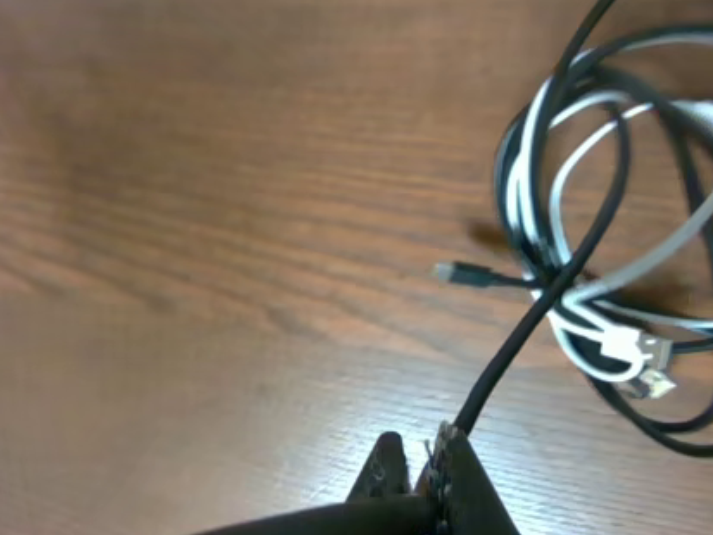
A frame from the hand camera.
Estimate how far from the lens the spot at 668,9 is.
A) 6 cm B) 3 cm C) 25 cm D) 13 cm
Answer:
C
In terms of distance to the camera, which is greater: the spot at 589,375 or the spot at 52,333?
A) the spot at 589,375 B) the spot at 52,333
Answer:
B
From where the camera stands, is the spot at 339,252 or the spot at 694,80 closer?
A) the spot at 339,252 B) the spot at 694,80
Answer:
B
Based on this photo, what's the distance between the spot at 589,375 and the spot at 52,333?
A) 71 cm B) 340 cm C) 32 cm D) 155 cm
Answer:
C
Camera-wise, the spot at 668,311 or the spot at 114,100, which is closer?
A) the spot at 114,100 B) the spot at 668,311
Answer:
B
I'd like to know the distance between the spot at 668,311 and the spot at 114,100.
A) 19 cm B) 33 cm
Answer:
B
